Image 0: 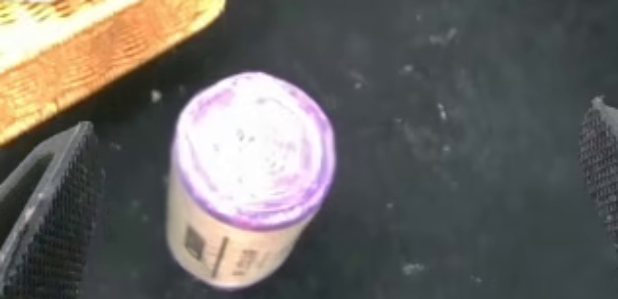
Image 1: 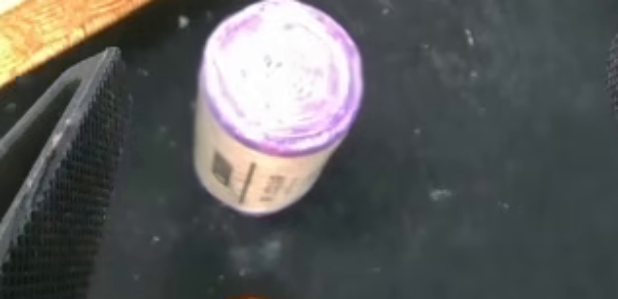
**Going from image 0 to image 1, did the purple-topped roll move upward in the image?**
yes

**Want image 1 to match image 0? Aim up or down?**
up

